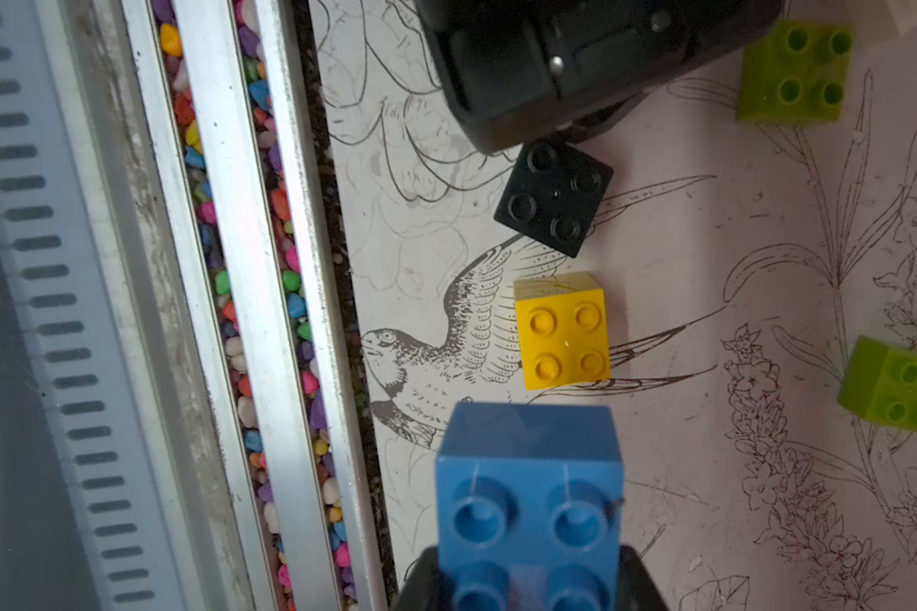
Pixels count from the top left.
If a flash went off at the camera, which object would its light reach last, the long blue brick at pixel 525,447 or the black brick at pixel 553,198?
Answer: The black brick
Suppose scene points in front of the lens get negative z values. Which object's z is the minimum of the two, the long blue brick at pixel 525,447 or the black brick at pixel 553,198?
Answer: The black brick
